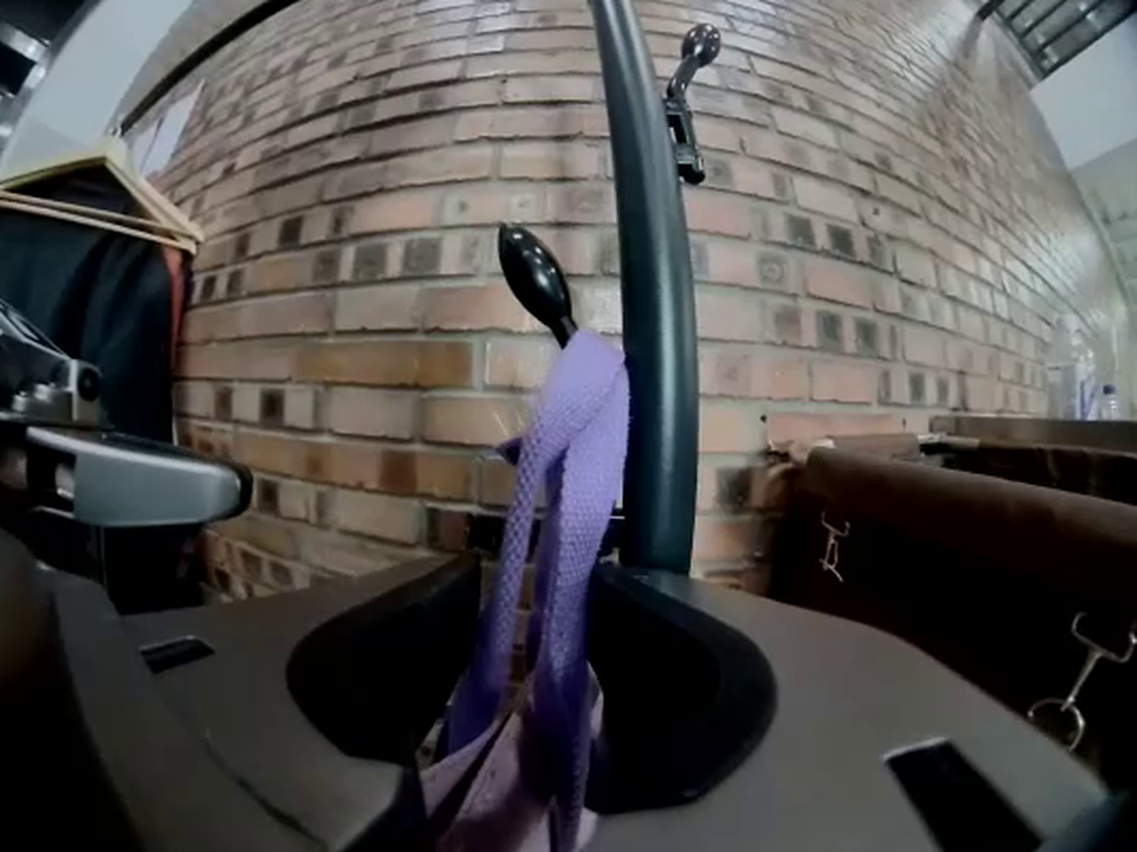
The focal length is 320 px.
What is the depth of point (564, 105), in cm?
33.0
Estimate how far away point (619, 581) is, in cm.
7.9
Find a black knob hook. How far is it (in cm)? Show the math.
Position in the image: (538, 279)
Opposite edges: (514, 295), (562, 271)
Span in pixels = sqrt((562 - 514)^2 + (295 - 271)^2) = 54 px
Physical span: about 1.9 cm
Distance from the camera = focal length * physical span / span in pixels = 320 * 1.9 / 54 = 11.3 cm
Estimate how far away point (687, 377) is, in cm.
10.9
